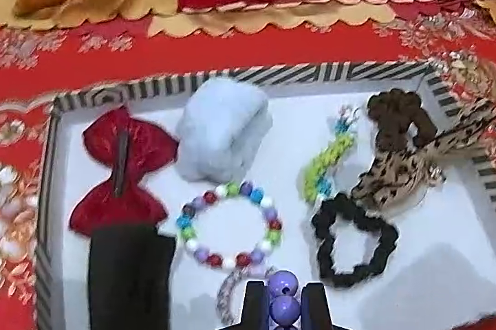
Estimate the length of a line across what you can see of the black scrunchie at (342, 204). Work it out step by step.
True span ≈ 5.9 cm
Opposite edges: (311, 222), (383, 270)
Span in the image = √((383 − 311)² + (270 − 222)²) = 87 px
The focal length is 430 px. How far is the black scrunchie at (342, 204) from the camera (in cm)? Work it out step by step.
Distance = focal length × true span / span in the image = 430 × 5.9 / 87 = 29.2 cm
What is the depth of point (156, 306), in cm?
24.5
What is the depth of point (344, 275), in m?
0.271
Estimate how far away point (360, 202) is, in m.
0.309
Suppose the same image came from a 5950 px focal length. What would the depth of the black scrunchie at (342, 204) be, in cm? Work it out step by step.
Distance = focal length × true span / span in the image = 5950 × 5.9 / 87 = 403.5 cm
